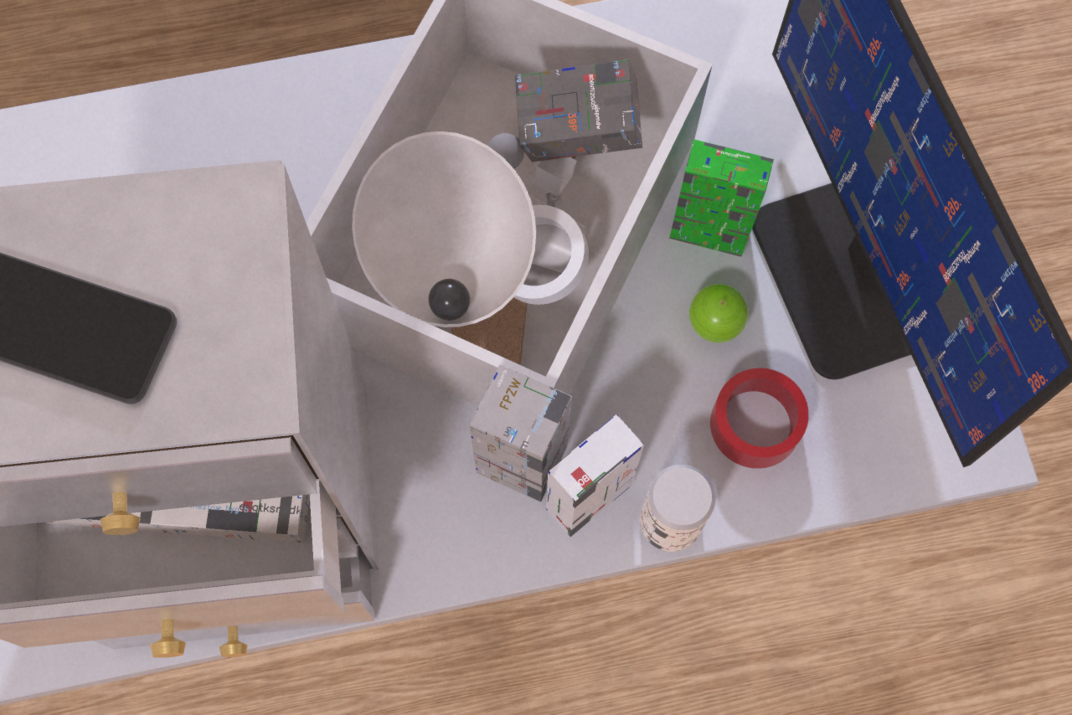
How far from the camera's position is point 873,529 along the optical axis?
2241 mm

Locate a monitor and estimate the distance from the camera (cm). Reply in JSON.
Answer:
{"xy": [905, 231], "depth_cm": 137.8}

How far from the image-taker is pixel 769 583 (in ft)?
7.258

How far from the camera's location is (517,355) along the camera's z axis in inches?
59.34

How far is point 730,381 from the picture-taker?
148.7cm

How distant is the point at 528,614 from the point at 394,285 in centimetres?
89.3

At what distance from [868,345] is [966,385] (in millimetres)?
198

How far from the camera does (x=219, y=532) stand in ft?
3.878

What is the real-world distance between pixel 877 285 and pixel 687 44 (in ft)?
1.230

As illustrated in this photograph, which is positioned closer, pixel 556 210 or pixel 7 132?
pixel 556 210

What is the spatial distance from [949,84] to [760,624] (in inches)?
40.67

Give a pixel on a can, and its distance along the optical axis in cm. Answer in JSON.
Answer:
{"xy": [677, 507], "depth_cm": 136.8}

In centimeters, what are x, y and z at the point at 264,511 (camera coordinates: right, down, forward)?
(-22.8, 13.0, 117.4)

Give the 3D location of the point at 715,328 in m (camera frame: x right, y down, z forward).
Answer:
(0.194, -0.031, 1.505)

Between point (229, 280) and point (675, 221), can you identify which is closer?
point (229, 280)

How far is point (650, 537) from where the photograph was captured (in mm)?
1453

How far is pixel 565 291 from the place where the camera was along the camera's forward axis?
1470mm

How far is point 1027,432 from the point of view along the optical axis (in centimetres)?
229.4

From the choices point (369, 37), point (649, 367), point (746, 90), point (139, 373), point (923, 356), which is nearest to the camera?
point (139, 373)
